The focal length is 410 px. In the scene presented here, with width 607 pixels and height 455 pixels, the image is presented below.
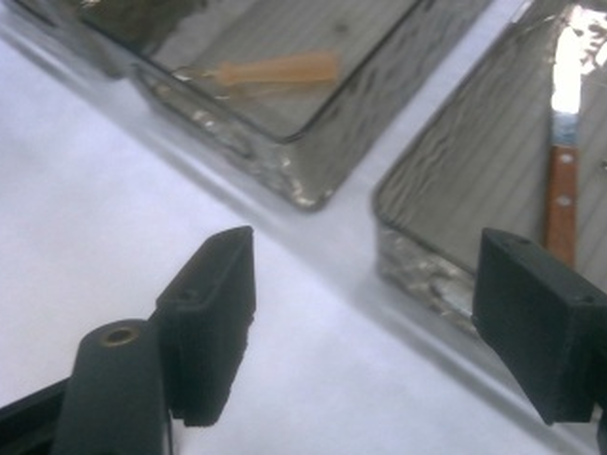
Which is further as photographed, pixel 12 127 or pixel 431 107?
pixel 12 127

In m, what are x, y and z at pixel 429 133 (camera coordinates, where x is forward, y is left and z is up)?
(0.170, -0.053, 0.039)

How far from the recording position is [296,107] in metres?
0.272

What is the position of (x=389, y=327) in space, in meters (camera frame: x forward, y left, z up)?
(0.212, -0.045, -0.052)

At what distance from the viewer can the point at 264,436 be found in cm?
20.1

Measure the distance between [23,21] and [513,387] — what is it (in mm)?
437

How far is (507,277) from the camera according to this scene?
82 mm

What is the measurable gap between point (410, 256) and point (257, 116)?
155mm

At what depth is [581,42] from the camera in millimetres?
259

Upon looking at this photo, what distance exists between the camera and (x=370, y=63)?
18.6 centimetres

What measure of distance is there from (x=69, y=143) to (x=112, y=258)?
9.8 cm

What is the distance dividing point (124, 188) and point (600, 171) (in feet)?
0.944

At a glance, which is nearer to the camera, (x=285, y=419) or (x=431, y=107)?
(x=285, y=419)

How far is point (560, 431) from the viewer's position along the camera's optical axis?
181mm

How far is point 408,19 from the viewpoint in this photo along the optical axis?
0.193m

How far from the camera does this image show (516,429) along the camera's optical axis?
0.605 ft

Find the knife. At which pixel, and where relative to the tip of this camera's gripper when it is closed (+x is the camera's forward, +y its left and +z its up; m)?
[562, 179], offset (0.106, -0.127, 0.035)

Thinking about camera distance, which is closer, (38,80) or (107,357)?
(107,357)
